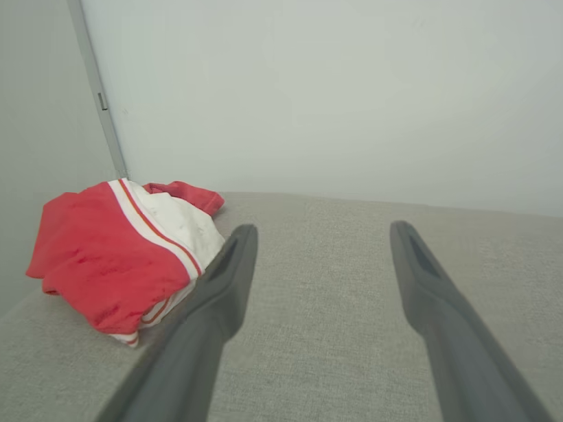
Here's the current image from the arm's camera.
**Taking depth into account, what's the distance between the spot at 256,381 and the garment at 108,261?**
My estimate is 0.157 m.

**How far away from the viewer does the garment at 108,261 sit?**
Roughly 0.299 m from the viewpoint.

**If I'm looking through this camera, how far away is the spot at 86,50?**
The camera is 0.733 m from the spot at 86,50.

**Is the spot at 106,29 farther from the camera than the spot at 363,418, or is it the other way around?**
The spot at 106,29, it's more distant.

